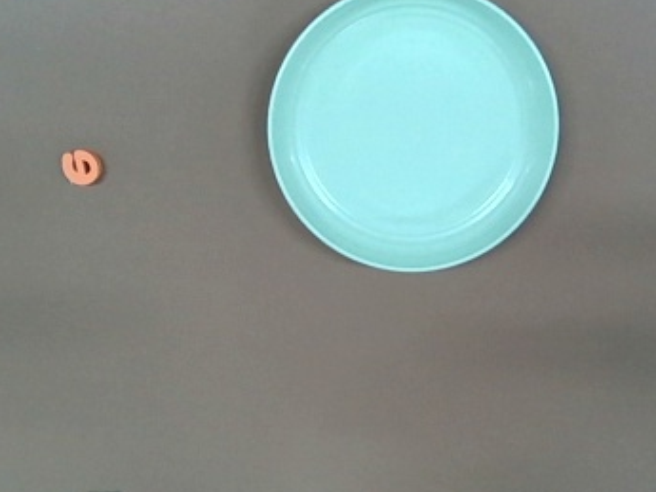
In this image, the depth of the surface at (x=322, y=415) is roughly 59 centimetres.
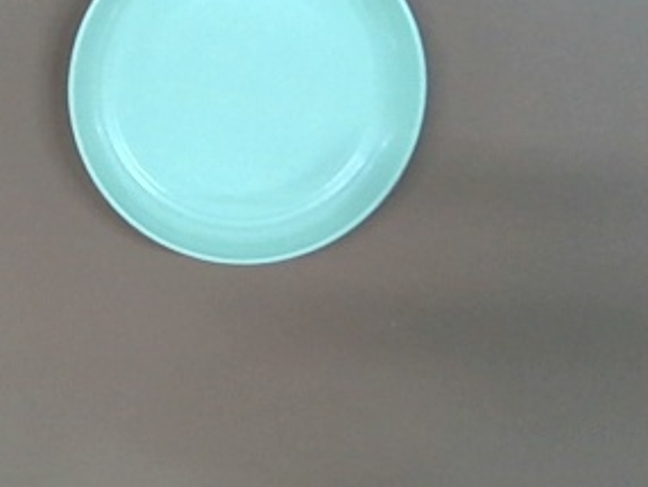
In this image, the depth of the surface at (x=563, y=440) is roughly 62 centimetres.
